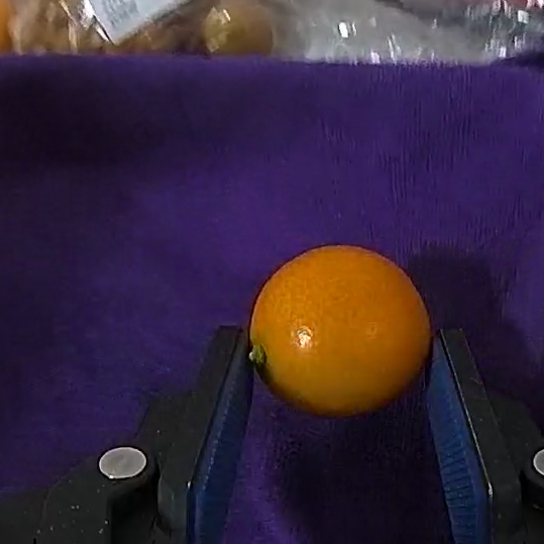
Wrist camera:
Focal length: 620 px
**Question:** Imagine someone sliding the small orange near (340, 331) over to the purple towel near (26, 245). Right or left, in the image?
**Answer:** Left

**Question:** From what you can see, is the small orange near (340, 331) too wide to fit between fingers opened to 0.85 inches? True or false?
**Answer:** True

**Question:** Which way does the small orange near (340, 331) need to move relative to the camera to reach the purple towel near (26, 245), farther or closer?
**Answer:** Farther

